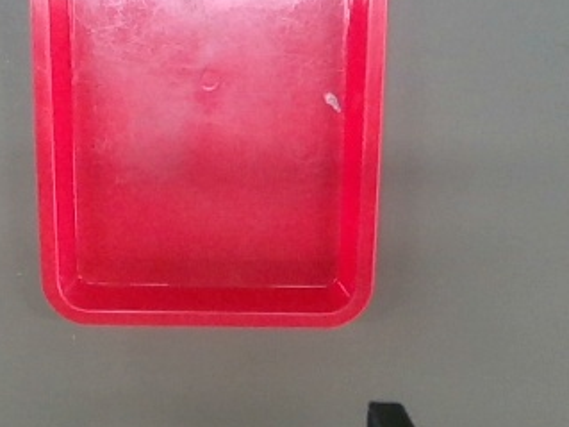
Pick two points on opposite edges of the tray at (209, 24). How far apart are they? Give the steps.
Real size ≈ 26.0 cm
Edges: (36, 108), (380, 108)
Size in pixels = 380 - 36 = 344 px
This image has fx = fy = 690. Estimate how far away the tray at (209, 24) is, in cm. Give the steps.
Depth = focal length · real size / size in pixels = 690 · 26.0 / 344 = 52.2 cm
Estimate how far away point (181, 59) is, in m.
0.55
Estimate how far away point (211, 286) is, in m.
0.58
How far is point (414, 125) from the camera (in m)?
0.55
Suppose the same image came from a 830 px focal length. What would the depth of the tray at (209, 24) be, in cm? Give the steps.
Depth = focal length · real size / size in pixels = 830 · 26.0 / 344 = 62.7 cm
